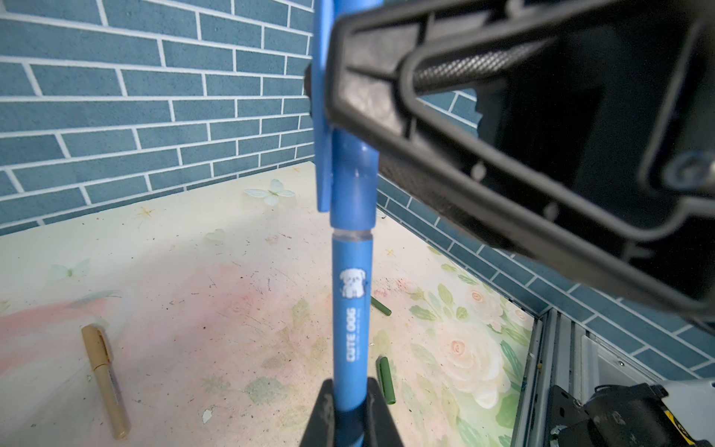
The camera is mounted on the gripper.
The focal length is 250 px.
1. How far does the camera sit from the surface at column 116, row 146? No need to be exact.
42 cm
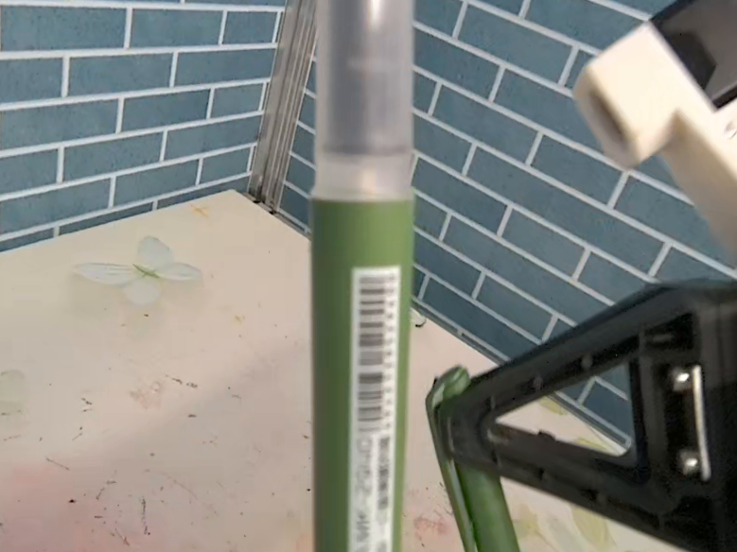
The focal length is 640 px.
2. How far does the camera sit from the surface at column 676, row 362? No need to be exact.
16 cm
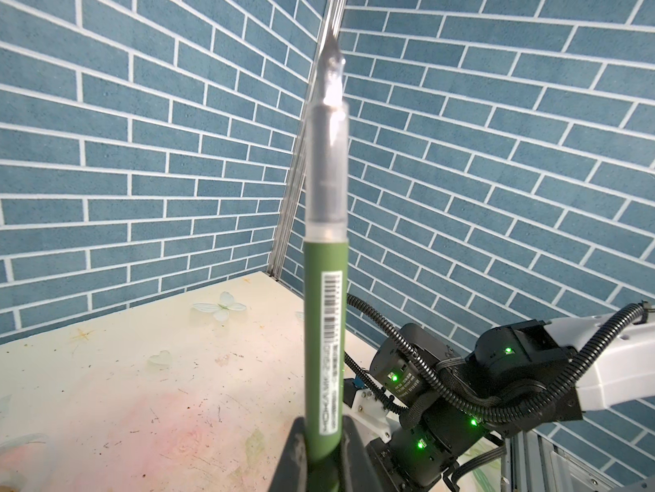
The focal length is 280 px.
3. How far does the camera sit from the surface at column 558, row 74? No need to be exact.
51 cm
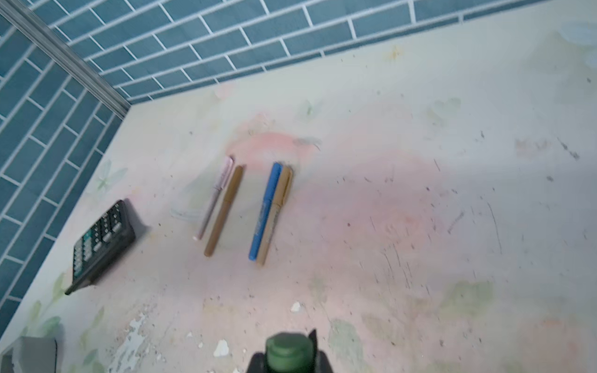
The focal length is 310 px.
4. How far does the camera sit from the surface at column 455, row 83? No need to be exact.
42 cm
